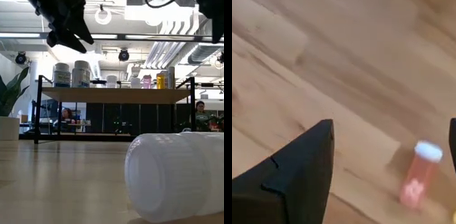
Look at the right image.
Prompt: Hey, how wide's the pink bottle at (x=417, y=175)? In inches, please. Leave out the unit.
Response: 1.0

Prompt: How much distance separates the camera from the pink bottle at (x=417, y=175)? In inches, please. Leave out the unit.
Response: 12.3

Prompt: The pink bottle at (x=417, y=175) — real length? In inches, please. Leave out the unit.
Response: 2.9

